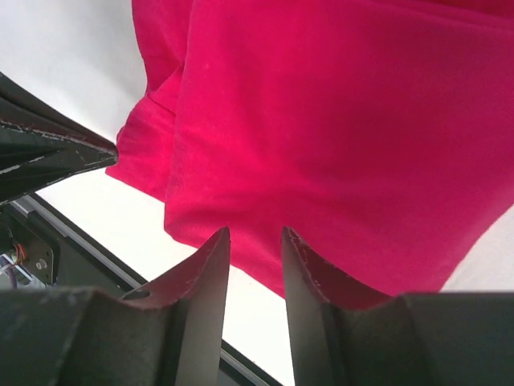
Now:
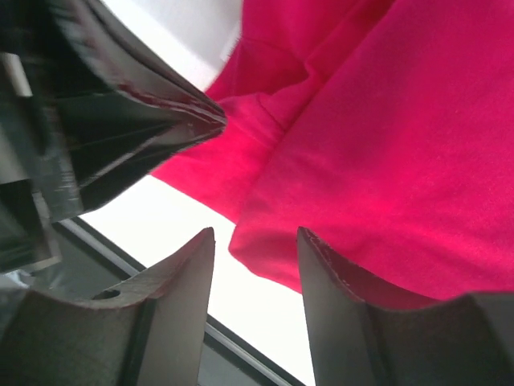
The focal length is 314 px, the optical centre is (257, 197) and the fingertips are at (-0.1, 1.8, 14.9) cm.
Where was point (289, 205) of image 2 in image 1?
[191, 175]
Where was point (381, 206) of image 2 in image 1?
[260, 166]
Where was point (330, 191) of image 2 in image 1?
[218, 159]
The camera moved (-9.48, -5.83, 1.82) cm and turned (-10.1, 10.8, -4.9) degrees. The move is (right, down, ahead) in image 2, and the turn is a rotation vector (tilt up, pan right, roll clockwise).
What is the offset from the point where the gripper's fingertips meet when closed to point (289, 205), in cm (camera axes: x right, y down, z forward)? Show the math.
Match in image 1: (191, 175)
Lens distortion: small
With the camera's turn undone = (191, 175) rotated by (10.1, -10.8, 4.9) degrees = (127, 106)
Shift in x = 127 - 289 = -162 px
Pixels from centre = 127 - 257 = -130 px
Depth = (focal length * move right - pixels from centre * move ahead) / shift = (314 * (-9.48) - (-130) * 1.82) / (-162) = (-2976.72 - (-236.6)) / (-162) = -2740.12 / (-162) = 16.9 cm
Right of the camera = (x - centre x) * depth / focal length = (289 - 257) * 16.9 / 314 = 1.7 cm
Down from the camera = (y - centre y) * depth / focal length = (205 - 197) * 16.9 / 314 = 0.4 cm
Offset = (right, down, depth) - fingertips = (1.7, 0.4, 16.9) - (-0.1, 1.8, 14.9) = (1.8, -1.4, 2.0) cm
Is that point where the fingertips would close? no
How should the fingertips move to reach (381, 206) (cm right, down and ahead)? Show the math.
Match in image 1: (260, 166)
Lens distortion: small
With the camera's turn undone = (260, 166) rotated by (10.1, -10.8, 4.9) degrees = (204, 105)
Shift in x = 204 - 381 = -177 px
Pixels from centre = 204 - 257 = -53 px
Depth = (focal length * move right - pixels from centre * move ahead) / shift = (314 * (-9.48) - (-53) * 1.82) / (-177) = (-2976.72 - (-96.46)) / (-177) = -2880.26 / (-177) = 16.3 cm
Right of the camera = (x - centre x) * depth / focal length = (381 - 257) * 16.3 / 314 = 6.4 cm
Down from the camera = (y - centre y) * depth / focal length = (206 - 197) * 16.3 / 314 = 0.5 cm
Offset = (right, down, depth) - fingertips = (6.4, 0.5, 16.3) - (-0.1, 1.8, 14.9) = (6.5, -1.3, 1.4) cm
Is that point where the fingertips would close? no
